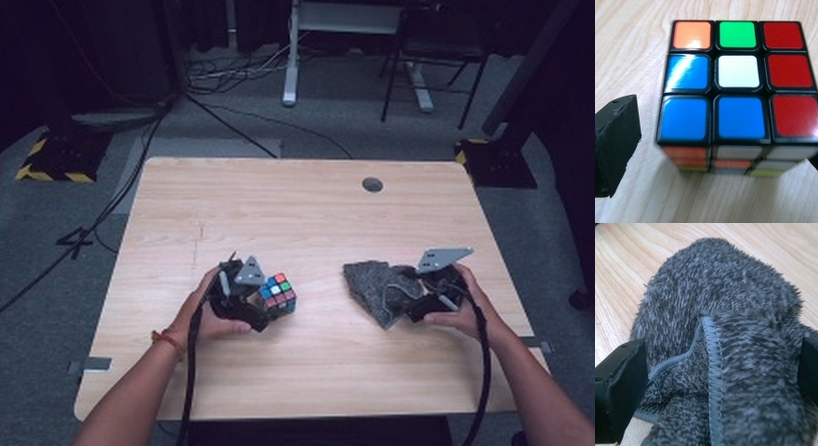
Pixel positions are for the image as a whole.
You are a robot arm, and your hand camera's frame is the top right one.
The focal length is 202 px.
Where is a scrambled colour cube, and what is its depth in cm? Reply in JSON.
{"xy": [738, 79], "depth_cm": 7.3}
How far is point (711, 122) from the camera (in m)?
0.068
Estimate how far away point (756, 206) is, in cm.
10.8
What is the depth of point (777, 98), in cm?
7.0
